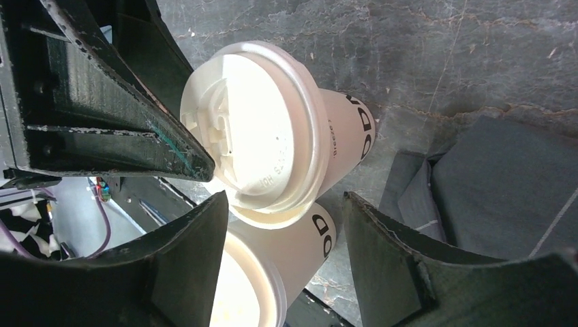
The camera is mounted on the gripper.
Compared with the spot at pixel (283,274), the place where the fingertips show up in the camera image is higher.
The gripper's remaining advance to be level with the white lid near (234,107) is 3.4 centimetres.
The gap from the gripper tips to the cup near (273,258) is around 6.2 centimetres.
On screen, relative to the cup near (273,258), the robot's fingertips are higher.
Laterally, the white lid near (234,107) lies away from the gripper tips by 2.5 centimetres to the left.
